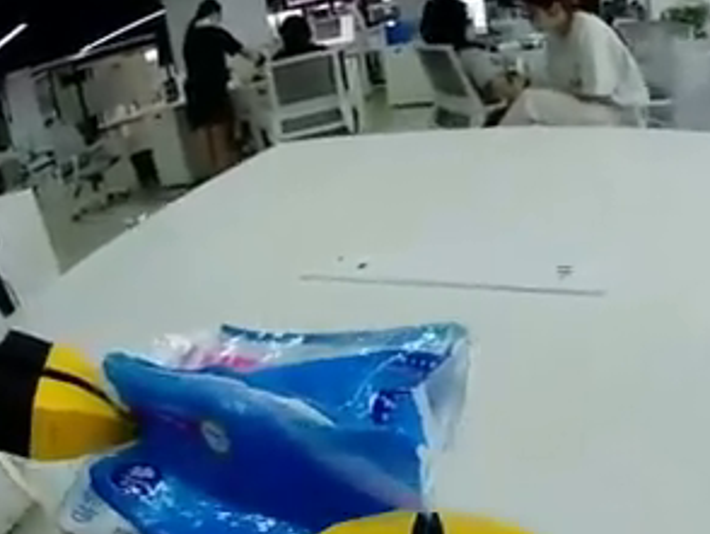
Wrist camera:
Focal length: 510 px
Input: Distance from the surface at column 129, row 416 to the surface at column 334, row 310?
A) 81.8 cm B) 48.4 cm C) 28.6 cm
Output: C
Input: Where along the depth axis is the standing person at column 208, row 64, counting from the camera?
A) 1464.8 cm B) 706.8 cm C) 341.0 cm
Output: C
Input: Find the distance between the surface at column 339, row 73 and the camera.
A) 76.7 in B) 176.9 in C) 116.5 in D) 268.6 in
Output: C
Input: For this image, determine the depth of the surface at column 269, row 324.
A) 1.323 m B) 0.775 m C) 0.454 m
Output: C
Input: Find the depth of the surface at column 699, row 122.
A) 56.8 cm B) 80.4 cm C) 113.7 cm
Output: C
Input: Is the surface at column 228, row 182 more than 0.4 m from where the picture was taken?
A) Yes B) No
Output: A
